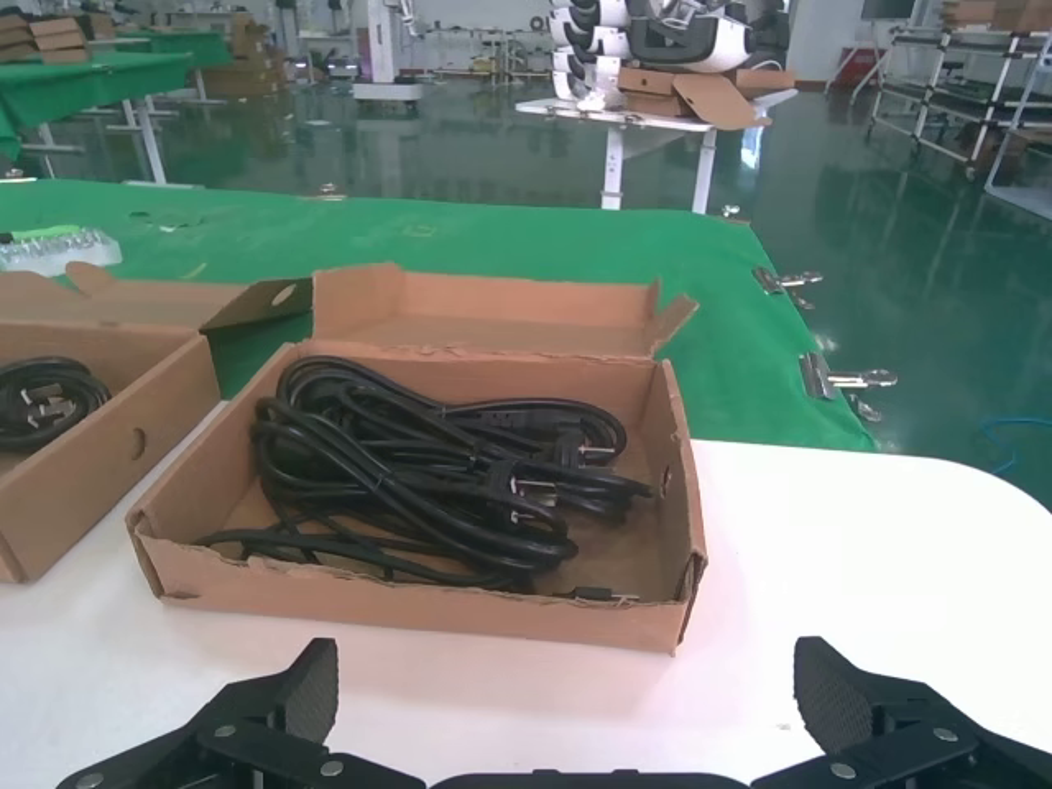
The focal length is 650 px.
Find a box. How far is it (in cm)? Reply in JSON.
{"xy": [520, 360], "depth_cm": 40.9}
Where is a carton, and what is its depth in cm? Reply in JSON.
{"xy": [710, 97], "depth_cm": 158.6}
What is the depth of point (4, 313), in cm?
48.9
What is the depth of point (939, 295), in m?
2.362
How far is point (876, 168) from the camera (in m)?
3.888
